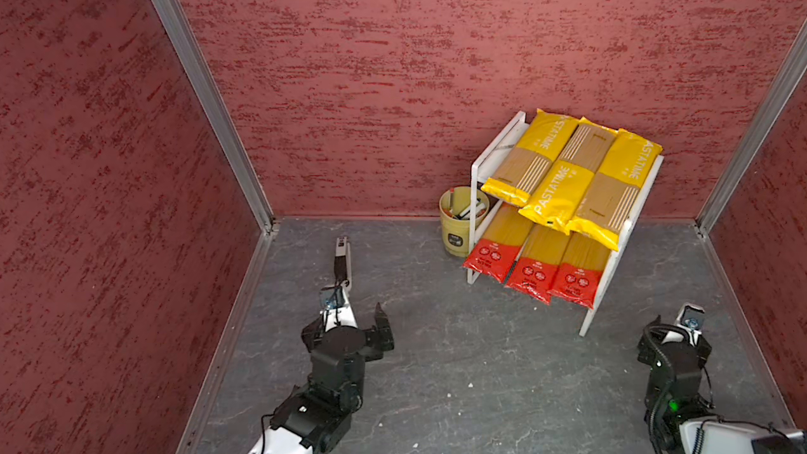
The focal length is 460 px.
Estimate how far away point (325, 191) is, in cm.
120.0
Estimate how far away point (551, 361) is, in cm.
97.6
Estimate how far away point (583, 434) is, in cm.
87.8
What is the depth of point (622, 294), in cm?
108.6
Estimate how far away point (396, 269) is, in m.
1.13
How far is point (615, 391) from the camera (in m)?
0.94
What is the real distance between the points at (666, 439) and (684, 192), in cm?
73.8
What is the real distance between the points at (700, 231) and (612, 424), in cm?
65.3
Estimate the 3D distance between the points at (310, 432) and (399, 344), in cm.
43.3
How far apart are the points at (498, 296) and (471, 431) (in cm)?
32.0
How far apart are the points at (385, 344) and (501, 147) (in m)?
0.43
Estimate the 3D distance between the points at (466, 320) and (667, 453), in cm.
48.9
